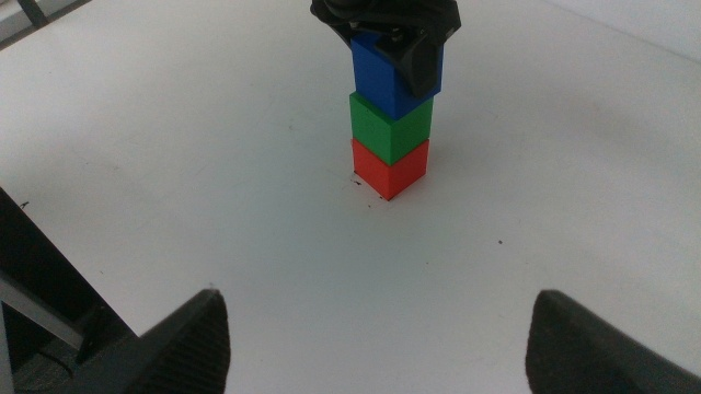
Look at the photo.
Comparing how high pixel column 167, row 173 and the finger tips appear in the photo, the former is higher.
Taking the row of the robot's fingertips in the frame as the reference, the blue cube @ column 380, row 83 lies above it.
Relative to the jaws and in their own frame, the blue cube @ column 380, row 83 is 14 mm to the right, 22 mm up and 271 mm forward.
